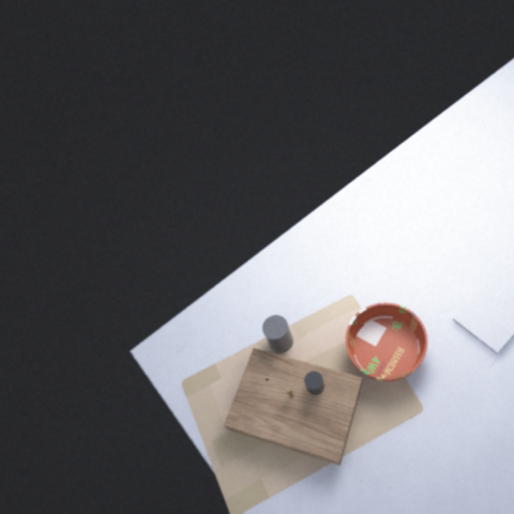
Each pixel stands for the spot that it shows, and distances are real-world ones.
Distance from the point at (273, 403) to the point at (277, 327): 12 cm
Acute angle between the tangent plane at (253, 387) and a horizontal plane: 0°
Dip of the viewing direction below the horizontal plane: 57°
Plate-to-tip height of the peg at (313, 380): 3 cm
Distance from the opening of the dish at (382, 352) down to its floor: 4 cm
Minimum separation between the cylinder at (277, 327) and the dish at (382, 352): 9 cm
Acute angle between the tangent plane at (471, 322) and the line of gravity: 89°
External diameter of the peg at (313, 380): 3 cm
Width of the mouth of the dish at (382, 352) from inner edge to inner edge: 13 cm
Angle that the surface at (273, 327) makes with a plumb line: 90°
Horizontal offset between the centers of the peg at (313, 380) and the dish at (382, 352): 14 cm
